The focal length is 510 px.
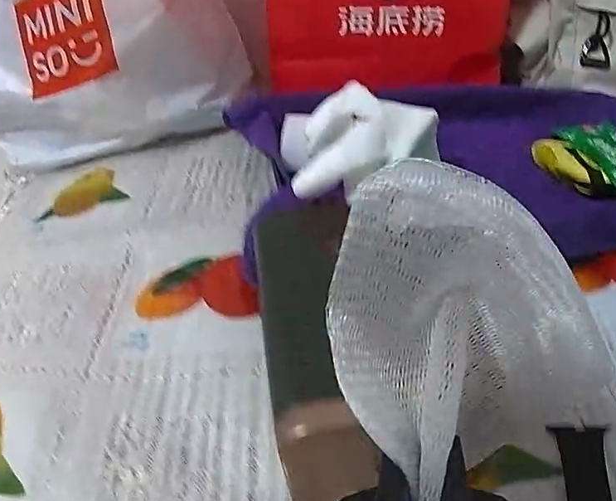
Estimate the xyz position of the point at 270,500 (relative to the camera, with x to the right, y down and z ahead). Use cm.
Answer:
(-1.9, 10.0, 19.0)

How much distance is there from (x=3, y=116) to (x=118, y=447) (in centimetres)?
35.1

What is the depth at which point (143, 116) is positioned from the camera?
16.40 inches

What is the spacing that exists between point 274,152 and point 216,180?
0.069 meters

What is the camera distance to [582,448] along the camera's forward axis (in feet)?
0.627

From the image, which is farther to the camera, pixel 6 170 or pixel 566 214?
pixel 6 170

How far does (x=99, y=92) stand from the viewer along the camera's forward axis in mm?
386

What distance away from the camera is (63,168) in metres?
0.444

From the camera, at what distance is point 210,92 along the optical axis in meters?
0.438

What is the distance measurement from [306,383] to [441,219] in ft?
0.268

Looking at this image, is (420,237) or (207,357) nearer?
(420,237)

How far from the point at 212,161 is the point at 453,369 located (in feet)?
1.176

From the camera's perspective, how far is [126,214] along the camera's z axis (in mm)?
369

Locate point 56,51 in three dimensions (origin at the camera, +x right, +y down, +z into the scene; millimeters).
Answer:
(-210, -165, 357)

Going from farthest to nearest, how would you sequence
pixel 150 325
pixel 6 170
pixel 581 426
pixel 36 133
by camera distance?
pixel 6 170
pixel 36 133
pixel 150 325
pixel 581 426

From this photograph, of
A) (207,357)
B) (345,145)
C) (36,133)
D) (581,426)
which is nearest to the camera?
(581,426)

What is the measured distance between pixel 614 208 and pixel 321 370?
228mm

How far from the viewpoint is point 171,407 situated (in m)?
0.231

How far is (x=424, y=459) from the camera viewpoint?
8.7 centimetres

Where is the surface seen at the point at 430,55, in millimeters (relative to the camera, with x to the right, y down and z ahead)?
(109, -191, 456)

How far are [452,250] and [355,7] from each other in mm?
399

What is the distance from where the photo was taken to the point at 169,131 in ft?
1.442

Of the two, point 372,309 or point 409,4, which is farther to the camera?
point 409,4
